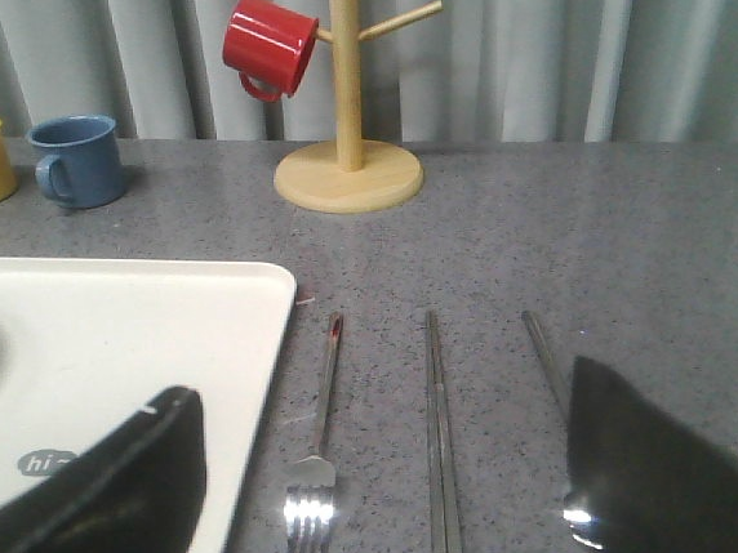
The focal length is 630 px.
shallower of the surface at 667,99 and the surface at 458,494: the surface at 458,494
range to the surface at 665,32: 0.65 m
foreground pick, the surface at 494,150 vs the surface at 359,525: the surface at 359,525
the surface at 649,173 depth: 0.63 m
distance from camera to the surface at 523,151: 0.68 m
3D distance between the surface at 649,173 and the surface at 458,494: 0.43 m
line length the surface at 665,32 to the surface at 523,151: 0.19 m
